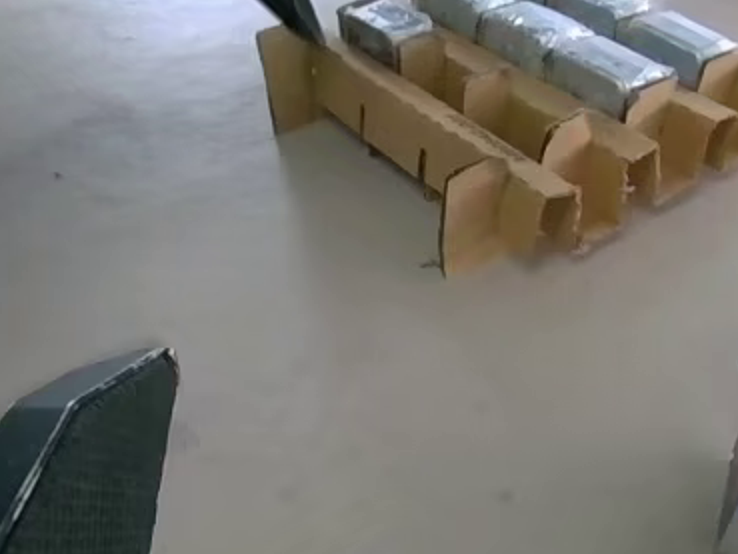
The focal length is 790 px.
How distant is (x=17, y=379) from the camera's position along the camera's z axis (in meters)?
0.275

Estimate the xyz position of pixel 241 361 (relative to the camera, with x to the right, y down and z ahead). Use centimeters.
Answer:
(-4.5, 2.9, 27.7)

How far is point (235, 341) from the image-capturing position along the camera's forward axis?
0.285m

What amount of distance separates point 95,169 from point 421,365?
19.1 centimetres

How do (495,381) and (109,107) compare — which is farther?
(109,107)

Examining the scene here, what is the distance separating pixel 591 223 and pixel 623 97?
5.3 centimetres

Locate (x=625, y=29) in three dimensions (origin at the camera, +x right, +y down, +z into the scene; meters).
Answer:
(0.115, -0.111, 0.358)

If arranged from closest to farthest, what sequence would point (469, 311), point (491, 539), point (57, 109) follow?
point (491, 539), point (469, 311), point (57, 109)

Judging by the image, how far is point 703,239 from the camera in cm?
32.1

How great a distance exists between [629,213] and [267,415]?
0.581 ft

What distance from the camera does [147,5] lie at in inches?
19.82

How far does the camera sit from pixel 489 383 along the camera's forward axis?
265mm

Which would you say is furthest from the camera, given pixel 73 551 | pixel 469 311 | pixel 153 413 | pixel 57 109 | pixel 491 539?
pixel 57 109

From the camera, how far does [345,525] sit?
227mm

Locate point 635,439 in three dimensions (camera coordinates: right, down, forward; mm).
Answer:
(83, 51, 244)

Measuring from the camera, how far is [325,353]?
0.280 m

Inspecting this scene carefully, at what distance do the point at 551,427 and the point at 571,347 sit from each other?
0.037 metres

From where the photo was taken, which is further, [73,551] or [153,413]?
[153,413]

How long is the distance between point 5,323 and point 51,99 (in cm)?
16.8

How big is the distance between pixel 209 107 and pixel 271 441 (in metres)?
0.216

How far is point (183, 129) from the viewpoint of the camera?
0.394m

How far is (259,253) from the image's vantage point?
32.2 centimetres

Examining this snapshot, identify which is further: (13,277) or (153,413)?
(13,277)
